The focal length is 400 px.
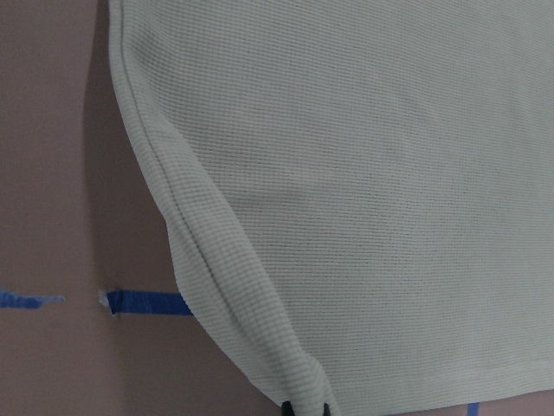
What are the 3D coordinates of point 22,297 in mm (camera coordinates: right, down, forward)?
(-104, 36, 164)

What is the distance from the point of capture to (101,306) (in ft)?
0.577

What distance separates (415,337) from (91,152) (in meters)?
0.205

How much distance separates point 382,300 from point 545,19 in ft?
0.784

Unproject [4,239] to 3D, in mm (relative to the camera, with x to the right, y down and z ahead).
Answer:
(-110, 12, 162)

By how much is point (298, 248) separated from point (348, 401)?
0.298ft

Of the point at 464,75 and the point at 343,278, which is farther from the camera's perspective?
the point at 464,75

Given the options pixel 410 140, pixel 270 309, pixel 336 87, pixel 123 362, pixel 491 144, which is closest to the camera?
pixel 270 309

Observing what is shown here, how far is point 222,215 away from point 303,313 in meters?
0.085

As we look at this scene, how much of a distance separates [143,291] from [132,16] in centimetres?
12.3

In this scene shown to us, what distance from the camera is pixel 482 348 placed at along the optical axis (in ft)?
0.874

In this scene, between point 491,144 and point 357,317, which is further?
point 491,144

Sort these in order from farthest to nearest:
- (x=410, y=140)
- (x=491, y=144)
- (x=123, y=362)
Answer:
(x=491, y=144) → (x=410, y=140) → (x=123, y=362)

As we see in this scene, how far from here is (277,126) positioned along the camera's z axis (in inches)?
8.19

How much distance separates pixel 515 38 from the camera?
0.278m

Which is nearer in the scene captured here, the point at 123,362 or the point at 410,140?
the point at 123,362

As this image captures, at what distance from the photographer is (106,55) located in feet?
0.579

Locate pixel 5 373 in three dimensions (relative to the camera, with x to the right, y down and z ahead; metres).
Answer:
(-0.110, 0.066, 0.162)

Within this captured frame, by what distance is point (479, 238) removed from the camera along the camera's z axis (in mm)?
266

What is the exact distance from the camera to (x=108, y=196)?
0.580 feet

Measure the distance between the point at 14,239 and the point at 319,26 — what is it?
0.588ft

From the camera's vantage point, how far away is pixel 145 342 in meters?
0.183

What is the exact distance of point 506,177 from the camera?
27.6 cm
